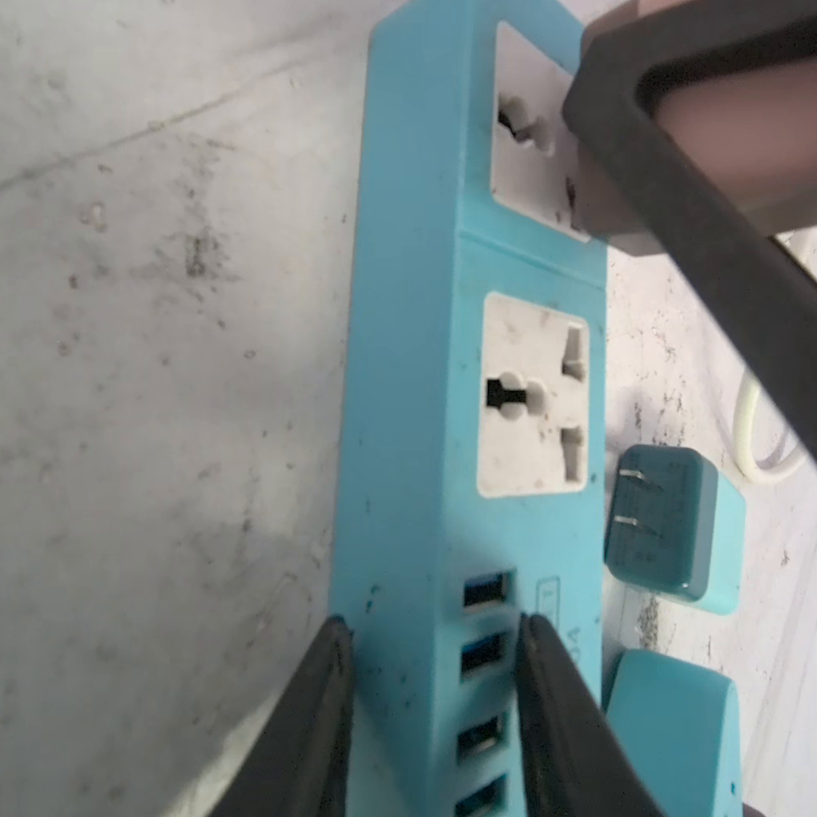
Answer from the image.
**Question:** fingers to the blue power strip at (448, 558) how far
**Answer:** 2.0 centimetres

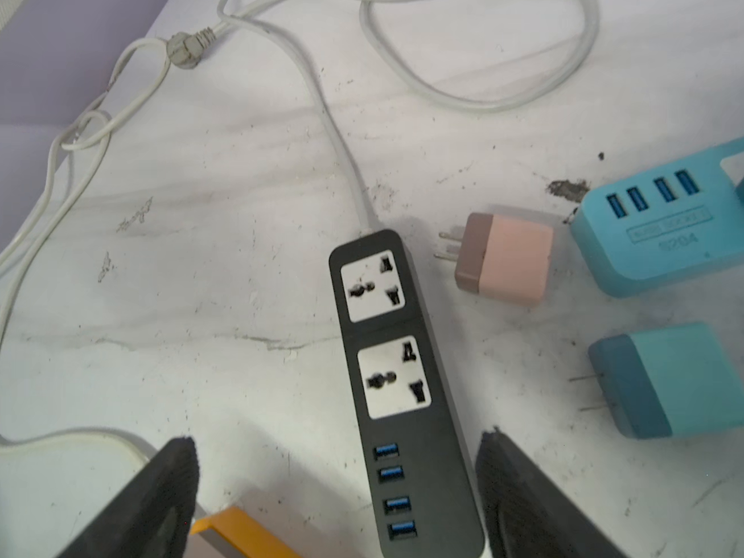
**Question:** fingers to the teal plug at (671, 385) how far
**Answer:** 16.5 centimetres

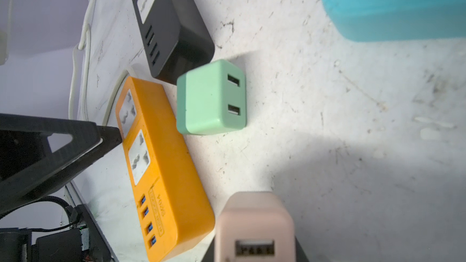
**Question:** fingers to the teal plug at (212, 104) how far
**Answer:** 7.3 centimetres

